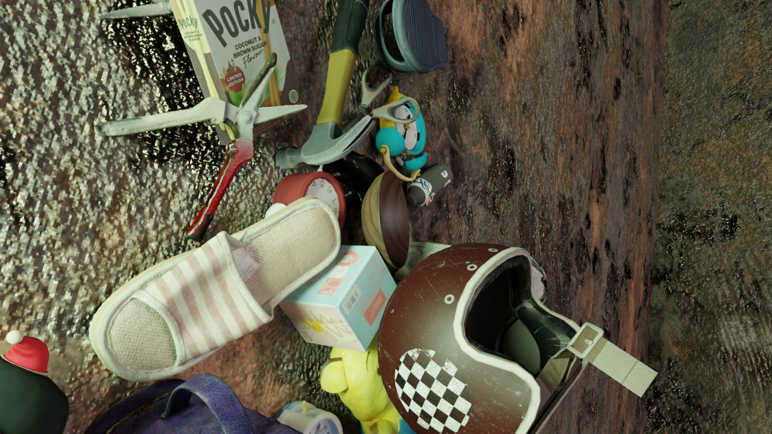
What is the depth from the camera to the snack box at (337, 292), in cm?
64.0
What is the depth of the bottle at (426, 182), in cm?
83.9
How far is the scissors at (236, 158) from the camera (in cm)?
51.3
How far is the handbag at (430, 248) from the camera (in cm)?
79.4
